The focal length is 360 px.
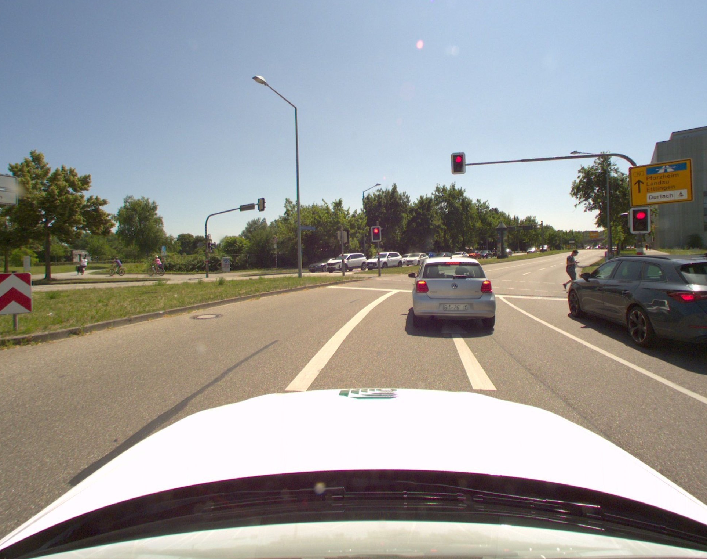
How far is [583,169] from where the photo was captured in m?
32.7

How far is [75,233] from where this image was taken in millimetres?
28850

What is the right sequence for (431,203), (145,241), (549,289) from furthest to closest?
1. (431,203)
2. (145,241)
3. (549,289)

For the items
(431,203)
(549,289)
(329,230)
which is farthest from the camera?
(431,203)

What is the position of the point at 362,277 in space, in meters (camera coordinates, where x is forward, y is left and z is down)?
(22.95, -0.58, -0.19)

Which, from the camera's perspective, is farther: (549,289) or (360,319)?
(549,289)

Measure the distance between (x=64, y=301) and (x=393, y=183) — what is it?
41920mm

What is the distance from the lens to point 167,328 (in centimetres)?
789

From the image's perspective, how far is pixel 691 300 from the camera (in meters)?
4.78

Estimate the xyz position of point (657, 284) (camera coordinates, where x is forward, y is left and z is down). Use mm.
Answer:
(5269, -4585, 70)

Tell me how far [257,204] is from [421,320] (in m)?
22.5

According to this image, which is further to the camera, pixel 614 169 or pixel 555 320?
pixel 614 169

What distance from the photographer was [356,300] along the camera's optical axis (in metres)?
11.9

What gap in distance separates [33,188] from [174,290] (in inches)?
937

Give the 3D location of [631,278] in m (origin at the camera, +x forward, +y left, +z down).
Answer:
(5.92, -4.72, -0.01)

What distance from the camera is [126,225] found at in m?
55.1

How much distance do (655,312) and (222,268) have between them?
35647 mm

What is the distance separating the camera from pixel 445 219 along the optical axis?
6268 cm

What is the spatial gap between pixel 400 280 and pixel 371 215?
28866 millimetres

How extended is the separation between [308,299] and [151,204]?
56.1 metres

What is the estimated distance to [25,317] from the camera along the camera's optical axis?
28.2 ft

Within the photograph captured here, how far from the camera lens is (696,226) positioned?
71489 millimetres

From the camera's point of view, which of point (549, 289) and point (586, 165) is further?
point (586, 165)
